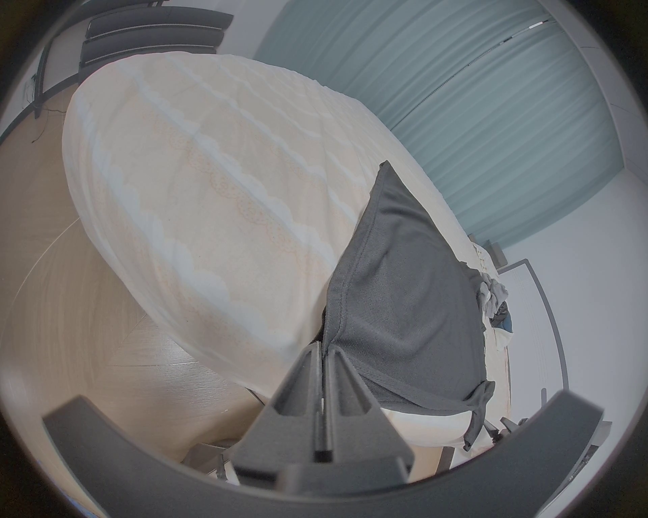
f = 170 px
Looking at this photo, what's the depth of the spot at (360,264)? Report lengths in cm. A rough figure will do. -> About 16 cm
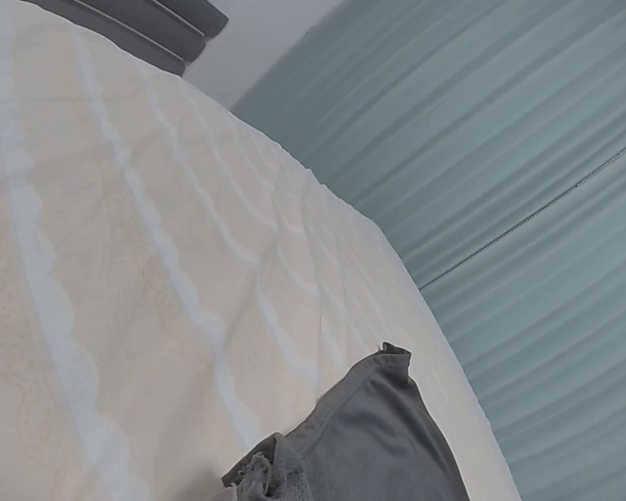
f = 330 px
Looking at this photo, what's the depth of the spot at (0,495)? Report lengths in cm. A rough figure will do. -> About 5 cm
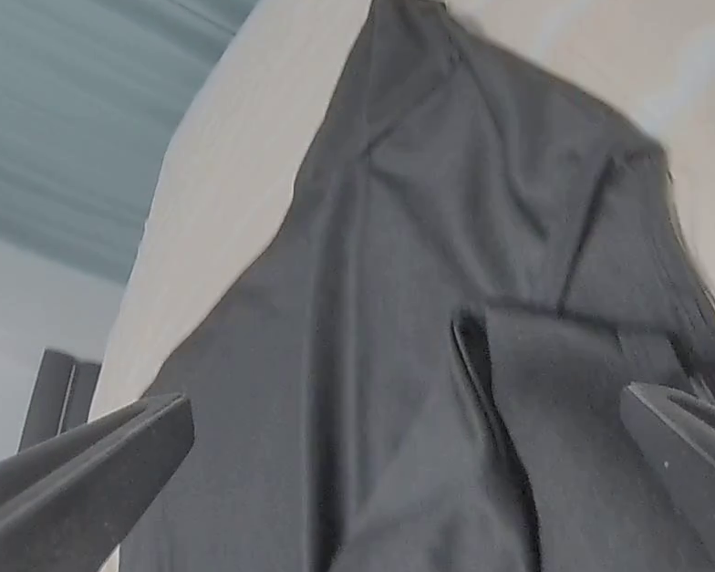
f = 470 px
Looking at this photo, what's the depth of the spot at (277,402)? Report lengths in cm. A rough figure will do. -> About 28 cm
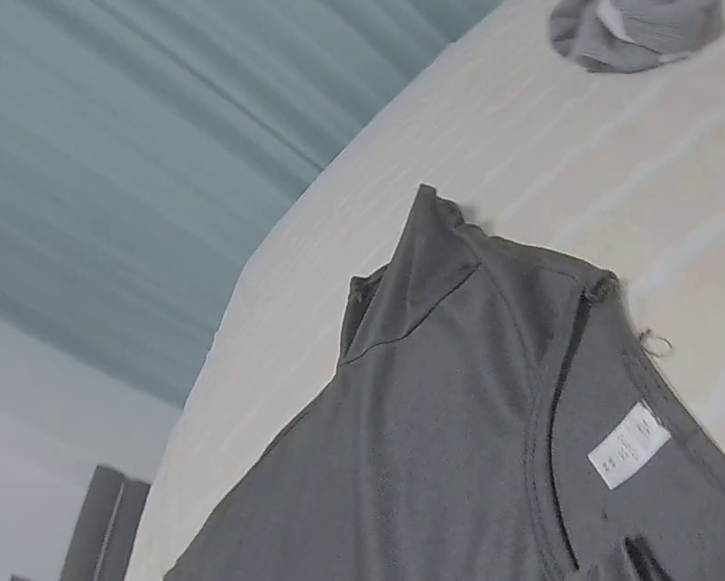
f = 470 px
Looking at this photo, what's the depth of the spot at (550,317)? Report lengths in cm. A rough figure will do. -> About 23 cm
